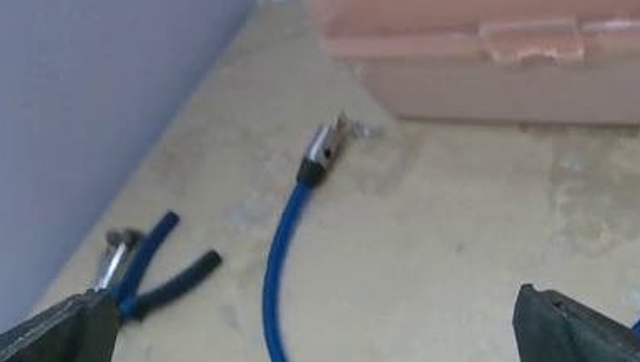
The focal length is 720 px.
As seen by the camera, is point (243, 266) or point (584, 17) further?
point (243, 266)

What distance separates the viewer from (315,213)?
67.3 cm

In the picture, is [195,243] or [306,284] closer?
[306,284]

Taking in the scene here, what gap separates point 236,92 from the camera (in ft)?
2.91

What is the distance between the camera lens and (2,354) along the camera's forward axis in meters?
0.10

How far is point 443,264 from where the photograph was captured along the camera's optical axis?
0.56 meters

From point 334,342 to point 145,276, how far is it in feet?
0.86

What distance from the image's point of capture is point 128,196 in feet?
2.83

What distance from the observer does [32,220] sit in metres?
0.83

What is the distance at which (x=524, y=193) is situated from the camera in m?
0.56

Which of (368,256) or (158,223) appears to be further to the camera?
(158,223)

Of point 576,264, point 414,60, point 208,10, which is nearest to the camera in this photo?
point 576,264

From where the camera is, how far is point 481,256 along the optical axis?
54.8cm

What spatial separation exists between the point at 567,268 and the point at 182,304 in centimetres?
36.1

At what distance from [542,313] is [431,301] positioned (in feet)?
1.40

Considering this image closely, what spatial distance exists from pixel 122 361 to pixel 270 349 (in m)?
0.18

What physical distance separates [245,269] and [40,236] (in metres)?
0.30

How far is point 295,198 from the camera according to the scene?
68.3cm

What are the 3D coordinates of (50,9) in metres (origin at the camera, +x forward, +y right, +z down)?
(0.821, -0.309, -0.197)

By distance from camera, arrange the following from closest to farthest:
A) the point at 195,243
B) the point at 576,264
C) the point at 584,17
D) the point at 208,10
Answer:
the point at 584,17, the point at 576,264, the point at 195,243, the point at 208,10

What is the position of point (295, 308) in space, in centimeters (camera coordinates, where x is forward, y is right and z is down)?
(61.3, -2.1, 10.7)

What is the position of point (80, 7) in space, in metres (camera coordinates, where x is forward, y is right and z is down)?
(0.848, -0.283, -0.206)

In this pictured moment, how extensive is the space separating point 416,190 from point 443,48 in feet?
0.44
